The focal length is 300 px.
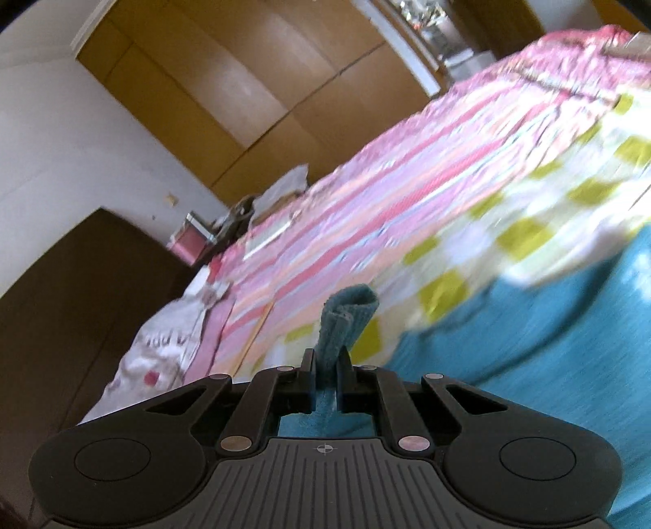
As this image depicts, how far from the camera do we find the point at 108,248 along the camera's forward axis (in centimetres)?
103.1

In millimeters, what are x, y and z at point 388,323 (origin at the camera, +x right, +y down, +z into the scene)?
(70, 48, 341)

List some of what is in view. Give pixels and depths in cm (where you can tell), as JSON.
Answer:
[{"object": "teal cuff", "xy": [346, 322]}, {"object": "garment", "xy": [529, 346], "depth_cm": 19.0}]

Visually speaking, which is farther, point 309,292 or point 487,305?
point 309,292

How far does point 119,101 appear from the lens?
1.606 metres

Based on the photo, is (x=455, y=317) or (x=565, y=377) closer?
(x=565, y=377)

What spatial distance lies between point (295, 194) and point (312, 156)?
0.893m

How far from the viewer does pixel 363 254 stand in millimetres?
505

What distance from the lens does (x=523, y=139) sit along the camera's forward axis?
0.391 metres

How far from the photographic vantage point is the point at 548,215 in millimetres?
260

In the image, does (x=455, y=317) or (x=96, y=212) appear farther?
(x=96, y=212)

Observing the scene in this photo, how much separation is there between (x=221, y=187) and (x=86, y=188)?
3.532 ft

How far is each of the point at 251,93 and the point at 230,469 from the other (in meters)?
2.134

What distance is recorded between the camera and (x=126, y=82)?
1.525m

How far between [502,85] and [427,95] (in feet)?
4.459

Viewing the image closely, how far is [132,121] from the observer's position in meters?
1.670

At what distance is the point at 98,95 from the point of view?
1.413 meters

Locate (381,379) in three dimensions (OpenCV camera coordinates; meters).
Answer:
(0.017, 0.031, 0.092)
